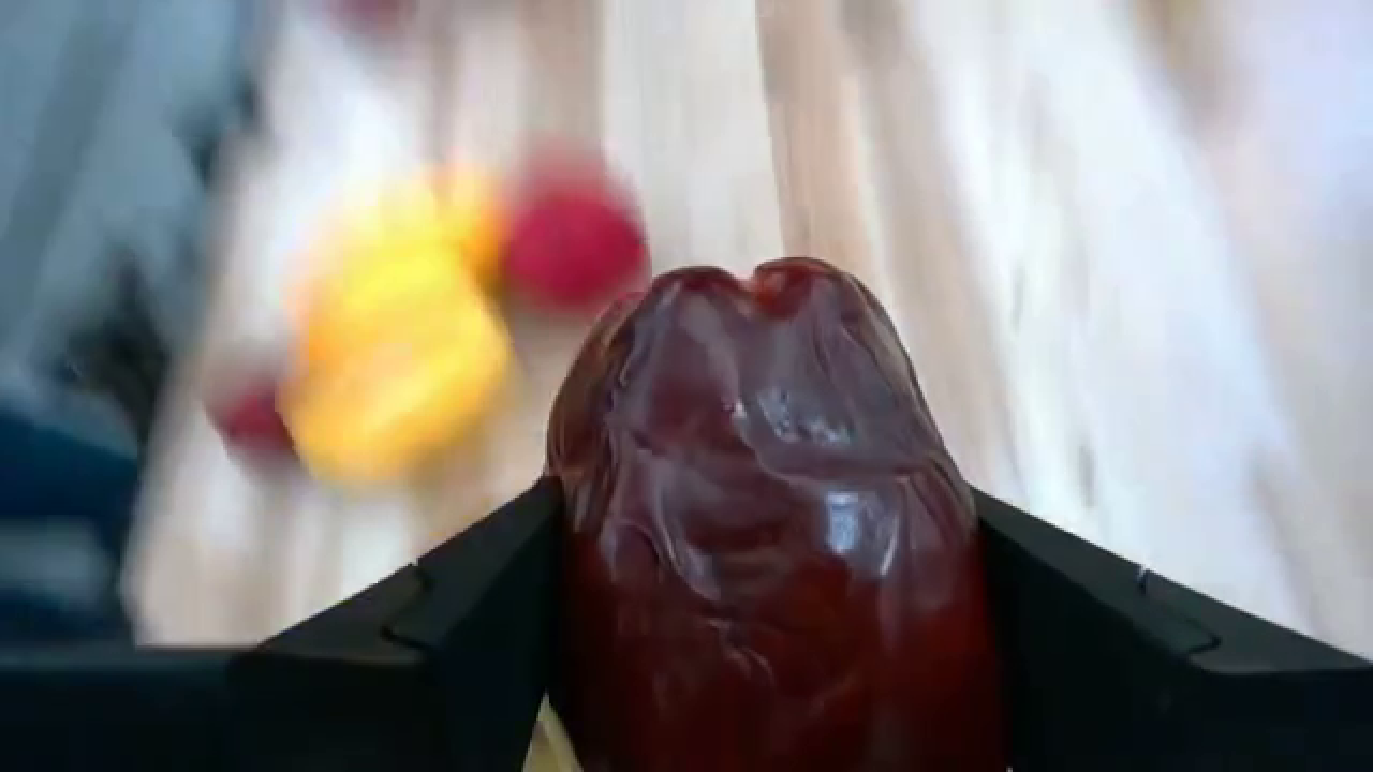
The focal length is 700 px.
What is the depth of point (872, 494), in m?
0.080
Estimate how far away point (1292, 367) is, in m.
0.255
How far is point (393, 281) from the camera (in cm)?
29.1
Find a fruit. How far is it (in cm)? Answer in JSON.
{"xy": [573, 247], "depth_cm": 27.9}
